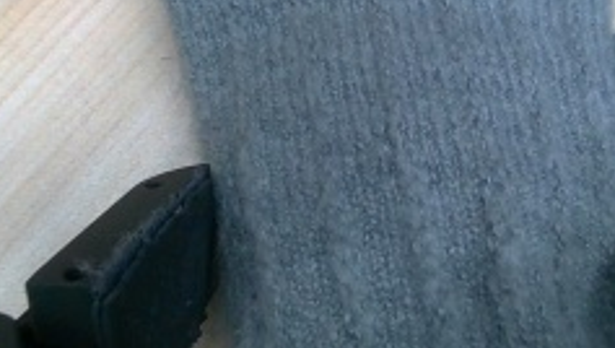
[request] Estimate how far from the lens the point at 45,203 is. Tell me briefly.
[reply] Somewhere near 113 millimeters.
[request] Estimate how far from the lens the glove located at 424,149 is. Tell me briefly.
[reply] About 85 millimeters from the camera.
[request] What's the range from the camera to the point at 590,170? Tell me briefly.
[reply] Its depth is about 86 millimeters.
